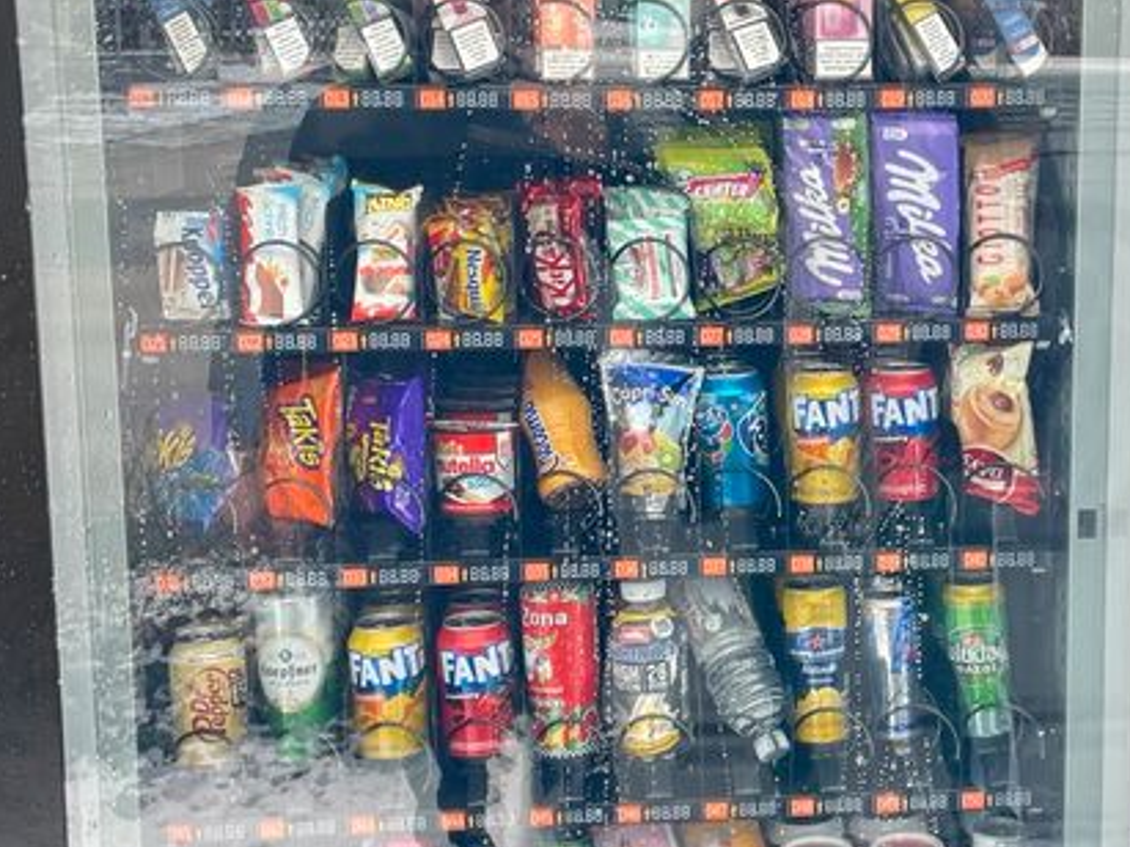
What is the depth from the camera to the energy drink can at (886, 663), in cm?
168.0
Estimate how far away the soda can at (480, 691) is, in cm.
159.3
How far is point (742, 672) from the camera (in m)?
1.689
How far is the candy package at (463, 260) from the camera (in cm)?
157.1
